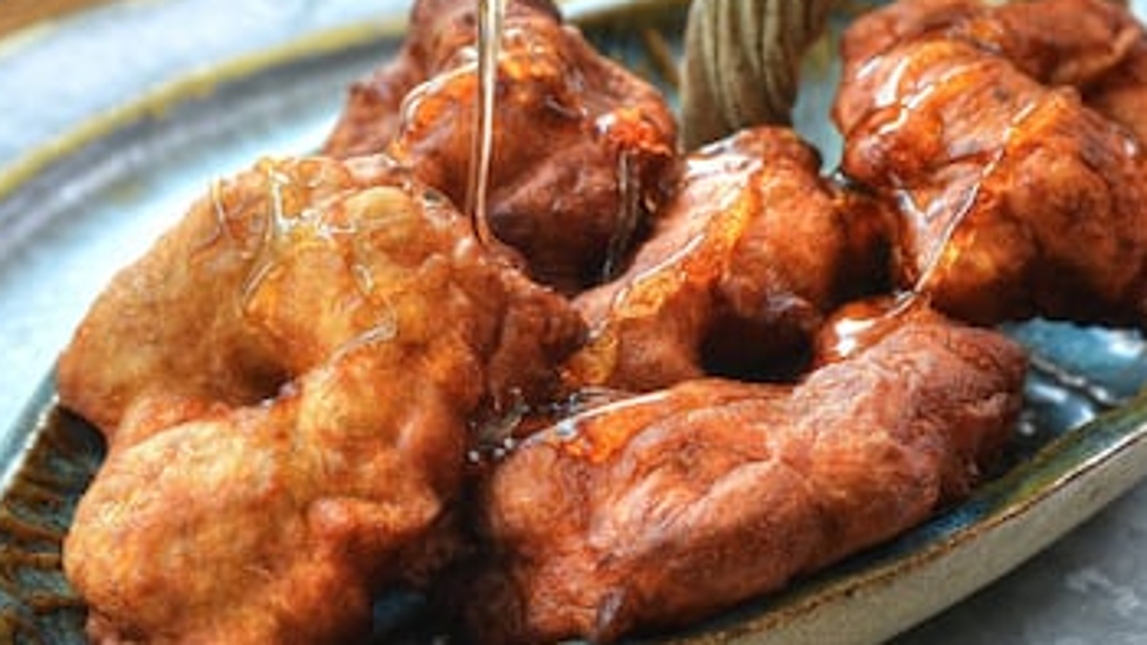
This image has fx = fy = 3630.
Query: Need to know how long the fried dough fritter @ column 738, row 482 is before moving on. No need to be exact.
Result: 7 cm
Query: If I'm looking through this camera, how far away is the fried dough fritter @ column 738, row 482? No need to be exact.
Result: 44 cm
